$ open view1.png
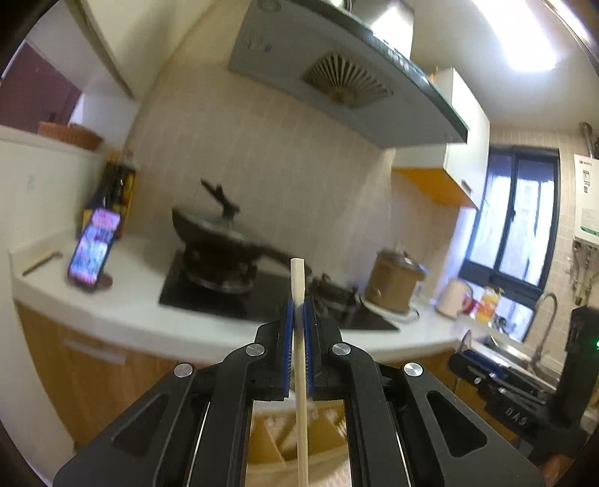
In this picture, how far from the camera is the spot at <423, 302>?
Depth: 130 cm.

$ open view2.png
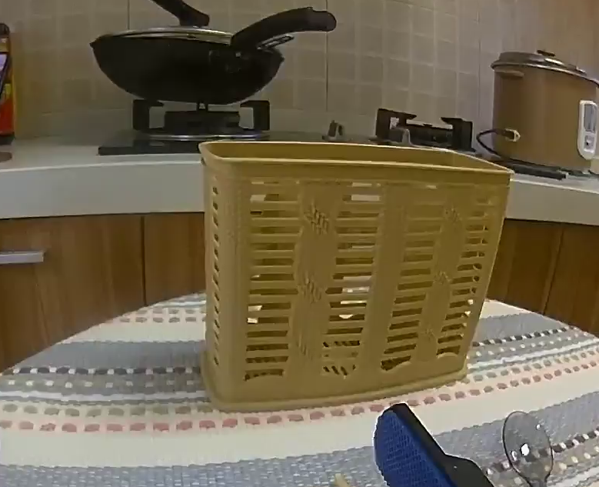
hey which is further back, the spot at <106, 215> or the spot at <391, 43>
That's the spot at <391, 43>.

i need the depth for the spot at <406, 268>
About 26 cm.

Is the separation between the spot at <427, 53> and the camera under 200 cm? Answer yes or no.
yes

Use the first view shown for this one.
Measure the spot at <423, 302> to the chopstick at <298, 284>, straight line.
About 146 cm, straight-line.

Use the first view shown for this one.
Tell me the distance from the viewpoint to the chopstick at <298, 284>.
I'd say 12 cm.

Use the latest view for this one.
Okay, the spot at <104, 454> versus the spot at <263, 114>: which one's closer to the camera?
The spot at <104, 454>, it seems.

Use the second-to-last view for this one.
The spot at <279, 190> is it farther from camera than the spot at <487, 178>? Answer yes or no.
no

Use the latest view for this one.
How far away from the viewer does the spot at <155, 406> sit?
About 25 cm.

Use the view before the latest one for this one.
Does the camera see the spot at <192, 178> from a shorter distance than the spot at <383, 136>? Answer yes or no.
yes

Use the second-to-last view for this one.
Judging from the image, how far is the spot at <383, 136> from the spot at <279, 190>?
Looks like 58 cm.

